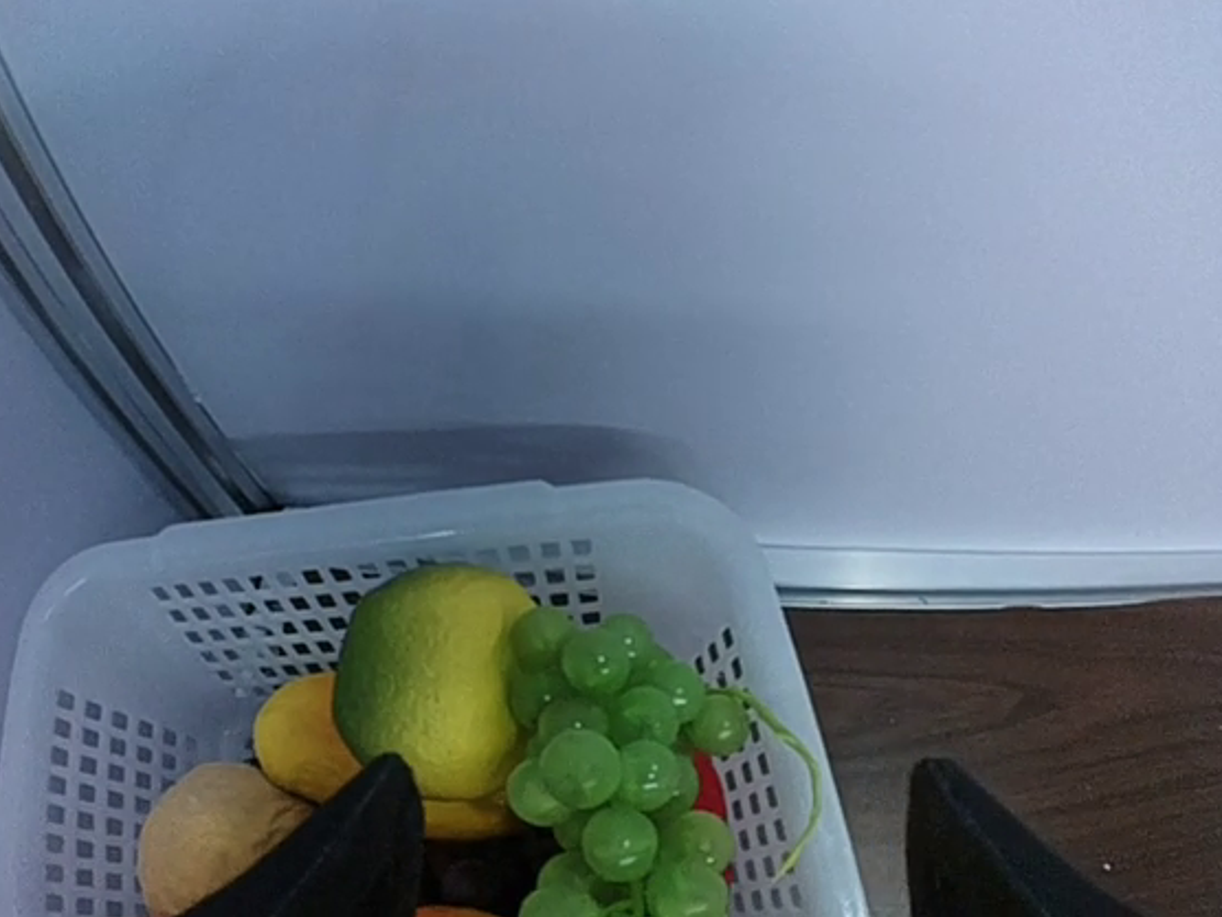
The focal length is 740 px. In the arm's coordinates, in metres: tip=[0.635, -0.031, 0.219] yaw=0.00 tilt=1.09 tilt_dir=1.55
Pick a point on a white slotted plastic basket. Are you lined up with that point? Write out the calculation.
White slotted plastic basket: at (157, 643)
Spot straight below the gripper: (650, 843)
Gap right in the image: about -0.189 m
Gap up in the image: about 0.057 m
Image right, in the arm's axes = (cos(yaw), sin(yaw)) = (cos(0.00), sin(0.00)) = (1.000, 0.000)
Image up, in the arm's axes = (-sin(yaw), cos(yaw)) = (0.000, 1.000)
Move = gap right * image right + gap up * image up = -0.189 * (1.000, 0.000) + 0.057 * (0.000, 1.000) = (-0.189, 0.057) m
Goal = tip + move = (0.635, -0.031) + (-0.189, 0.057) = (0.446, 0.026) m
Distance to move = sqrt((-0.189)^2 + 0.057^2) = 0.197 m
Lined up (within 0.02 m)? 0.197 >= 0.02, so no
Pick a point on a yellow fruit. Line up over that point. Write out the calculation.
Yellow fruit: at (425, 658)
Spot straight below the gripper: (650, 843)
Gap right in the image: about -0.061 m
Gap up in the image: about 0.047 m
Image right, in the arm's axes = (cos(yaw), sin(yaw)) = (cos(0.00), sin(0.00)) = (1.000, 0.000)
Image up, in the arm's axes = (-sin(yaw), cos(yaw)) = (0.000, 1.000)
Move = gap right * image right + gap up * image up = -0.061 * (1.000, 0.000) + 0.047 * (0.000, 1.000) = (-0.061, 0.047) m
Goal = tip + move = (0.635, -0.031) + (-0.061, 0.047) = (0.574, 0.016) m
Distance to move = sqrt((-0.061)^2 + 0.047^2) = 0.077 m
Lined up already (within 0.02 m)? 0.077 >= 0.02, so no
